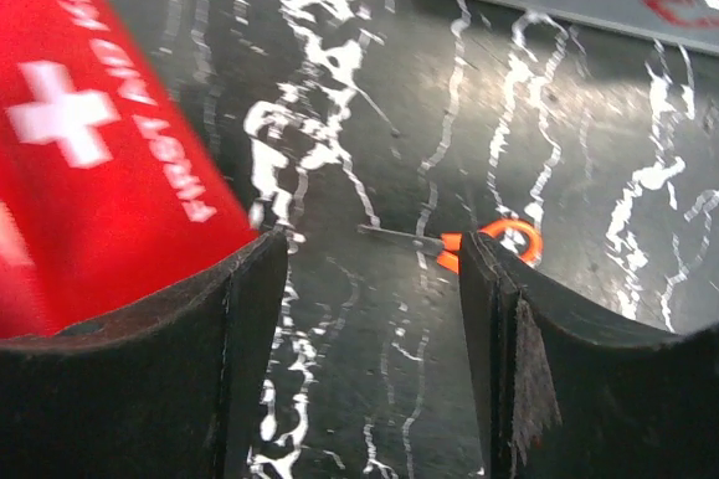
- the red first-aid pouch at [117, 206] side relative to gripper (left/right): Left.
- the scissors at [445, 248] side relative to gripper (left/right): Right.
